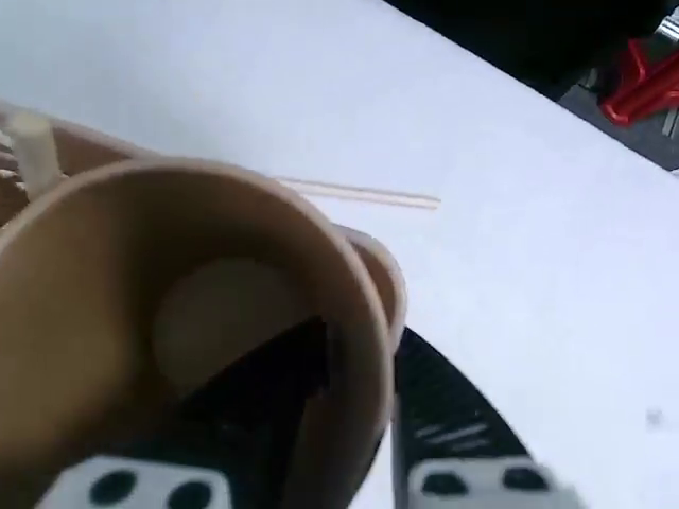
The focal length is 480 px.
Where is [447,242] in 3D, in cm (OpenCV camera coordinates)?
(4.5, -0.6, 22.6)

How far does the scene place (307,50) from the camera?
0.214 m

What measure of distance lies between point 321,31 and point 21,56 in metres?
0.125

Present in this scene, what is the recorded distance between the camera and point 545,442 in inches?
9.22

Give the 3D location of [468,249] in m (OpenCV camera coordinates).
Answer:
(0.056, -0.002, 0.228)

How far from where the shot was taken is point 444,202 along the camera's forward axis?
0.225m

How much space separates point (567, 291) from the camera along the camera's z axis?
0.771ft

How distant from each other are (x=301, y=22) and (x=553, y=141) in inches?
5.15

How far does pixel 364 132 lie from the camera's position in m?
0.219

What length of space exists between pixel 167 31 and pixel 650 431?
0.975ft

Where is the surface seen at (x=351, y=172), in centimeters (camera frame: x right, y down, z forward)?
(0.0, -3.8, 21.9)

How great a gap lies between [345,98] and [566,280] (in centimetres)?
13.8

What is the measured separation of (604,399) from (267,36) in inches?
9.24

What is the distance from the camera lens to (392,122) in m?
0.221

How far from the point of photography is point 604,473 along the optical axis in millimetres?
239

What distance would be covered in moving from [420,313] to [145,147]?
14.3 centimetres

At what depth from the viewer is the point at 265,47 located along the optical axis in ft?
0.694

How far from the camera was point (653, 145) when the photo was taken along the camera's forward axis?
3.503 feet
